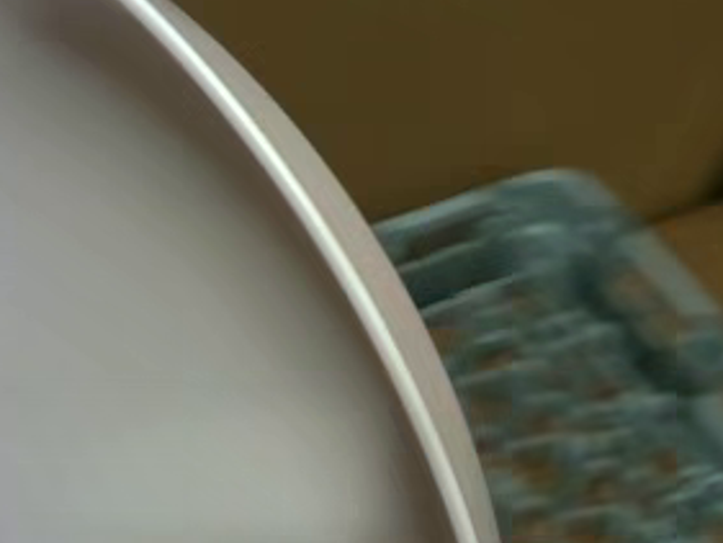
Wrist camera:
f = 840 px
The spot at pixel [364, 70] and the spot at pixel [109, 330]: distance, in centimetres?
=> 31.3
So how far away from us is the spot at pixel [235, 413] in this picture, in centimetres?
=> 11.5
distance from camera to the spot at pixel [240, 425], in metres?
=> 0.115
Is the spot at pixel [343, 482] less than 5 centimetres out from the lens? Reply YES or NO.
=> NO
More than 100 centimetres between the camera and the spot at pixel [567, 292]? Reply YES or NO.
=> NO
